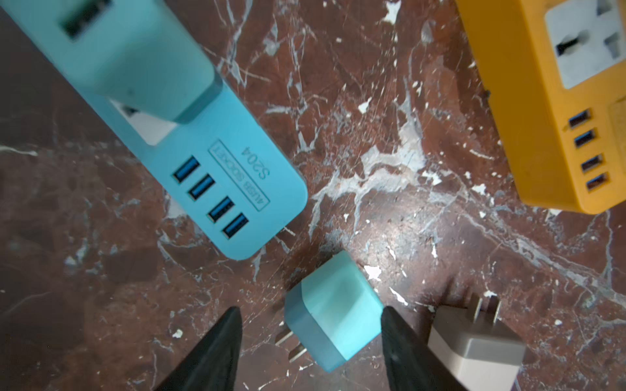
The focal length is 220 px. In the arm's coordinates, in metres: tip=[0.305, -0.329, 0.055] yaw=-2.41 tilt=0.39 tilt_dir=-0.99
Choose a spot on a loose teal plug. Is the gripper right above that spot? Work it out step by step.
Loose teal plug: pixel (334, 311)
Spot straight below the gripper: (309, 290)
Offset right in the image ≈ 0.013 m
Offset up in the image ≈ -0.010 m
Image right, in the arm's axes = (cos(yaw), sin(yaw)) = (cos(-2.41), sin(-2.41)) = (-0.744, -0.668)
Image up, in the arm's axes = (-sin(yaw), cos(yaw)) = (0.668, -0.744)
Move = offset right × image right + offset up × image up = 0.013 × (-0.744, -0.668) + (-0.010) × (0.668, -0.744) = (-0.016, -0.001) m
New position = tip + move = (0.305, -0.329) + (-0.016, -0.001) = (0.289, -0.330) m
Length of the move = √((-0.016)² + (-0.001)²) = 0.016 m
Lined up (within 0.02 m)? 0.016 < 0.02, so yes
